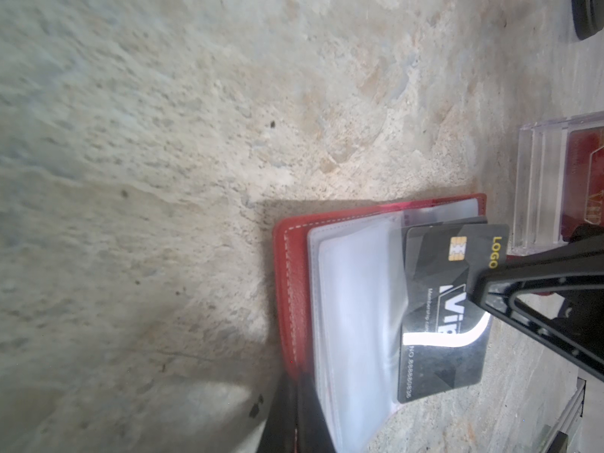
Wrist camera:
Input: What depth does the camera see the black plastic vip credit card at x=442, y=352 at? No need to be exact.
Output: Approx. 5 in
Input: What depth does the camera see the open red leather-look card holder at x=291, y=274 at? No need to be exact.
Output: Approx. 4 in
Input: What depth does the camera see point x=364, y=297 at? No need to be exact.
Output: Approx. 4 in
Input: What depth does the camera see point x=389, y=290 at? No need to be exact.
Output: Approx. 5 in
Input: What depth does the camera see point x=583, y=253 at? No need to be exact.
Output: Approx. 5 in
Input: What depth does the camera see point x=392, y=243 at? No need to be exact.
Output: Approx. 5 in
